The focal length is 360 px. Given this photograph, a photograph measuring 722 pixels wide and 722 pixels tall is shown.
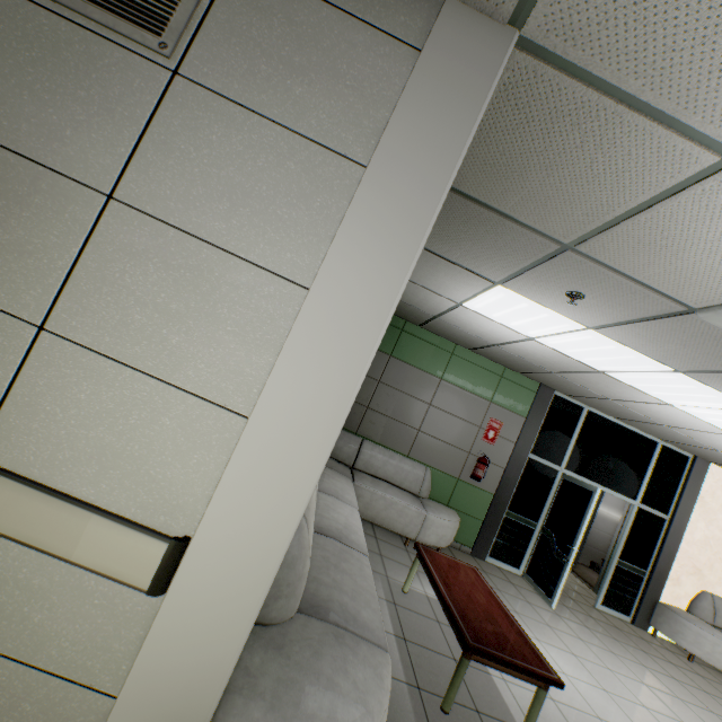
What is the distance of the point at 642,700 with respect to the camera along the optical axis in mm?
4023

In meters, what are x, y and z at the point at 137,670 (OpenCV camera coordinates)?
(-0.71, 0.98, 1.14)

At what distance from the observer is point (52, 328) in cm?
118

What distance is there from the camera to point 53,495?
1113 mm

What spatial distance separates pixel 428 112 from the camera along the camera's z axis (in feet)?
4.22

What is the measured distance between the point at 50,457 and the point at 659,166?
2620mm

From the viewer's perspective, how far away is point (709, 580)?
670 cm

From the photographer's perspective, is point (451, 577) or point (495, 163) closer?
point (495, 163)

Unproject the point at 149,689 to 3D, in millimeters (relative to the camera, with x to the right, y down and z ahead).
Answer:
(-668, 1038, 1140)

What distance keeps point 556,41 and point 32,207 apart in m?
1.90

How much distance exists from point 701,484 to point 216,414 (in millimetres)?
9020

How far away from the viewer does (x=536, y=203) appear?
2139 millimetres

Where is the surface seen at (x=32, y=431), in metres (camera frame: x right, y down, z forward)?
(-1.06, 0.23, 1.16)

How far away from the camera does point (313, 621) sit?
196 centimetres

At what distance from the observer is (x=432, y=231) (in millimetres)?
2990

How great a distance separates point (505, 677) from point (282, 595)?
2881 millimetres

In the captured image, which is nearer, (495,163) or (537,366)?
(495,163)

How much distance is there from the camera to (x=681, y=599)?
6641 millimetres

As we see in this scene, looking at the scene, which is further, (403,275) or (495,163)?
(495,163)

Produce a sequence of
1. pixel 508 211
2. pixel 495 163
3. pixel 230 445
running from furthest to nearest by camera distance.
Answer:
pixel 508 211
pixel 495 163
pixel 230 445

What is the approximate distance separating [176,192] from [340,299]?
67 centimetres

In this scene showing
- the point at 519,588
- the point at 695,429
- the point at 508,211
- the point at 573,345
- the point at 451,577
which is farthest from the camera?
the point at 519,588

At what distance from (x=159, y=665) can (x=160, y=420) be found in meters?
0.77
